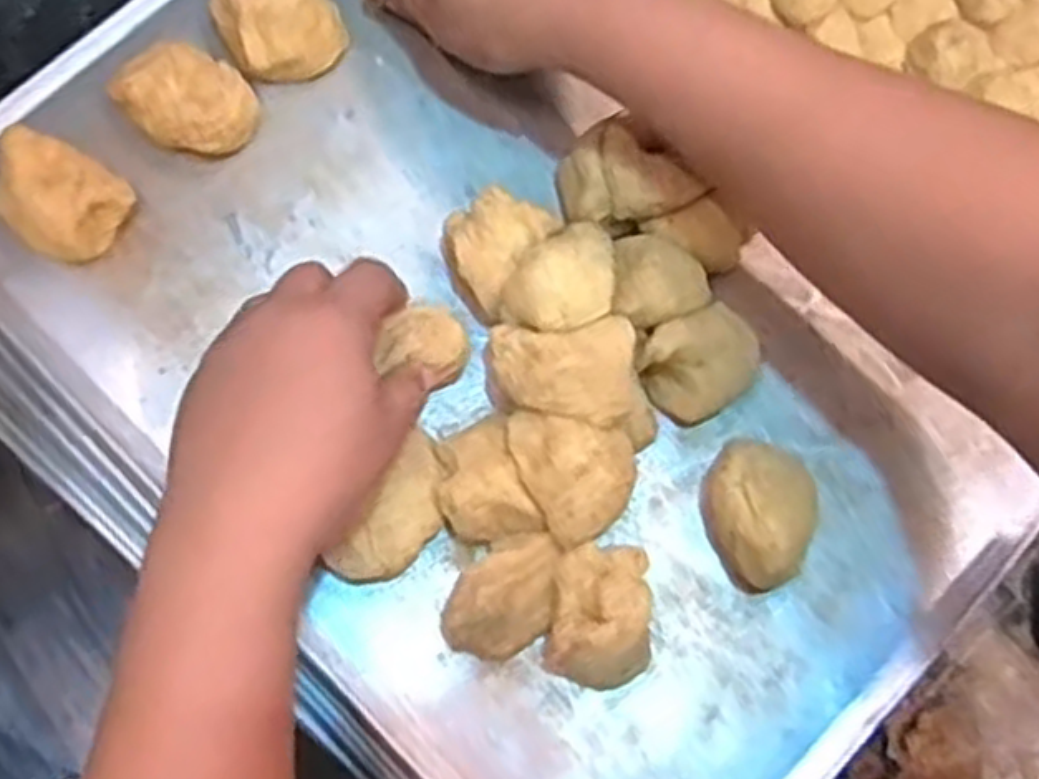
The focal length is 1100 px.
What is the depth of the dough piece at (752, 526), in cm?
45.0
